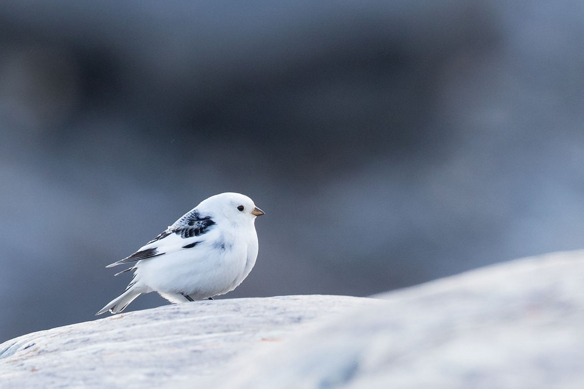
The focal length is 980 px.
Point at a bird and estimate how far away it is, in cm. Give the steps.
Location: (195, 254)
Edges: (96, 314), (264, 213)
Apparent span = √((264 − 96)² + (314 − 213)²) = 196 px
Physical span ≈ 15.0 cm
Distance = focal length × physical span ÷ apparent span = 980 × 15.0 ÷ 196 = 75.0 cm
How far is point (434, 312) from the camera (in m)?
0.451
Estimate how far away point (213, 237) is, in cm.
74.0
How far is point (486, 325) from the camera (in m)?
0.439
